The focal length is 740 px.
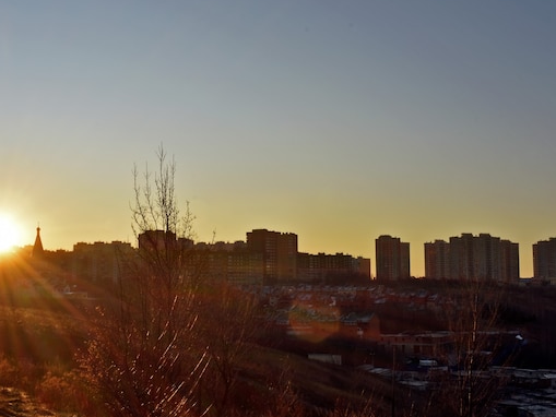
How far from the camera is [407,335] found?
203 ft

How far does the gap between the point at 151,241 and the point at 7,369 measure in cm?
800

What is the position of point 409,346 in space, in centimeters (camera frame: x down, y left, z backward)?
(1119, -1060, -6053)

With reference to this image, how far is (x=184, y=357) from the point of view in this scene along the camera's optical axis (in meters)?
9.40

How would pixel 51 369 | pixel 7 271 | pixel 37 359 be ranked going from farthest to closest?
pixel 7 271 → pixel 37 359 → pixel 51 369

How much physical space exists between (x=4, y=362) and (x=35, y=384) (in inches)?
115

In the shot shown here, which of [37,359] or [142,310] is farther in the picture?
[37,359]

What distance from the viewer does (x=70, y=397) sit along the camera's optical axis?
14376 millimetres

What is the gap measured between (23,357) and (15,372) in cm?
698

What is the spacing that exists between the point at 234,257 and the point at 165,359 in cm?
3640

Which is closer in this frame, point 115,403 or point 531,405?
point 115,403

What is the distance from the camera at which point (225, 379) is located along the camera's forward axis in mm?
12468

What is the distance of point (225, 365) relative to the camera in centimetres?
1264

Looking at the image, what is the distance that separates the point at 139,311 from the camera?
10326 mm

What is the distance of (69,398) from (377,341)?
163 ft

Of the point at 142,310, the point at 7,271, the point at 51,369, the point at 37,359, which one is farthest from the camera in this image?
the point at 7,271

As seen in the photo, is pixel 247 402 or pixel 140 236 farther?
pixel 247 402

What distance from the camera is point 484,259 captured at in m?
72.9

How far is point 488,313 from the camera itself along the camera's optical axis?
54.9ft

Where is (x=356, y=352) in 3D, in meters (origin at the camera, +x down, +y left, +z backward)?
(10.78, -5.90, -56.03)

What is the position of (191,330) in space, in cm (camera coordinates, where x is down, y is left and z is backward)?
(154, 109, -939)

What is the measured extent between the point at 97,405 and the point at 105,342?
649 centimetres

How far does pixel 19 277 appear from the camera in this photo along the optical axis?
192 feet
